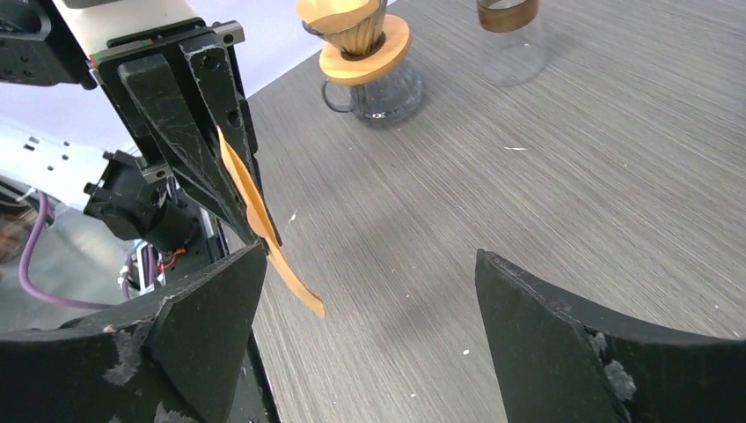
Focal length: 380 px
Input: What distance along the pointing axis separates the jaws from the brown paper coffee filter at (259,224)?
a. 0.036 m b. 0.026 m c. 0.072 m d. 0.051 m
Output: d. 0.051 m
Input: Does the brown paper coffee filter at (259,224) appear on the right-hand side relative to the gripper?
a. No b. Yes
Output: a. No
